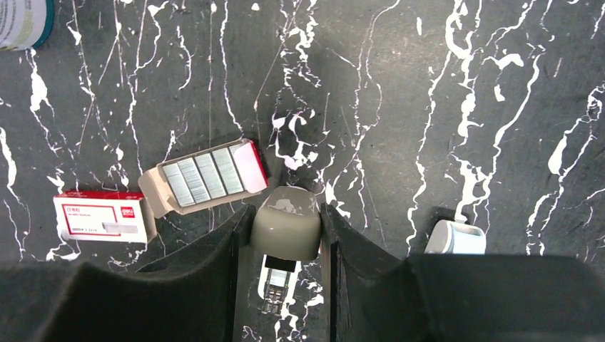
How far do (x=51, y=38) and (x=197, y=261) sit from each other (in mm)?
223

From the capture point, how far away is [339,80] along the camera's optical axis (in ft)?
0.670

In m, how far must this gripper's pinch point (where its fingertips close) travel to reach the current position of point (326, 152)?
0.084

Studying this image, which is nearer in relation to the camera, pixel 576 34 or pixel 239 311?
pixel 239 311

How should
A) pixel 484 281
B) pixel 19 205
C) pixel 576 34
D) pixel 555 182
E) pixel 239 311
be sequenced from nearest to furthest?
pixel 484 281, pixel 239 311, pixel 576 34, pixel 555 182, pixel 19 205

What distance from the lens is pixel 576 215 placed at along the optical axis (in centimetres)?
22.6

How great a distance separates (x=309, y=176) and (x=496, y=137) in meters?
0.131

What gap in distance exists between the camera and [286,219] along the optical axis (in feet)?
0.398

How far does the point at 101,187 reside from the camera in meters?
0.243

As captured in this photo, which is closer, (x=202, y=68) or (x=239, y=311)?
(x=239, y=311)

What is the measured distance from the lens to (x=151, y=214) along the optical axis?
0.810 ft

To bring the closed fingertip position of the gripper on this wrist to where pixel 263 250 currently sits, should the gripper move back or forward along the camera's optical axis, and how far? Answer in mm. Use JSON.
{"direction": "back", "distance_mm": 27}

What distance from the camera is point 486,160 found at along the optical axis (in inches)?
8.51

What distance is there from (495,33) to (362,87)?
0.281 ft

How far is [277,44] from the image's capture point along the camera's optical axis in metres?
0.199

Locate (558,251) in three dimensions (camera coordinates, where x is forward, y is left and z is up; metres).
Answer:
(0.237, -0.198, -0.060)

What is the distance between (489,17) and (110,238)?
0.307m

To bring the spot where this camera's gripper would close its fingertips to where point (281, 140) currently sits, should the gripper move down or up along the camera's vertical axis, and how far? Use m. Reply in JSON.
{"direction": "up", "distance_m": 0.041}

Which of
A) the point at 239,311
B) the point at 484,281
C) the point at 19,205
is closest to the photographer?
the point at 484,281

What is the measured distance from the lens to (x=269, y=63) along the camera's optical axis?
0.667 feet

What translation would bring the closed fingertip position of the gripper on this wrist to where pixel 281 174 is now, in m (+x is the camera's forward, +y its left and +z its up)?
(0.081, 0.008, 0.017)

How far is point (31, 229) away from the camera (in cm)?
26.3

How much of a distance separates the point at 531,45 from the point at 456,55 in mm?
44

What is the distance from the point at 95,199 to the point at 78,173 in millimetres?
30

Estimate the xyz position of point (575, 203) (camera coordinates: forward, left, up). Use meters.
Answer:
(0.223, -0.198, -0.021)

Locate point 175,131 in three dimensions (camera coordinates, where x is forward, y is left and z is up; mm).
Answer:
(224, 93, 31)
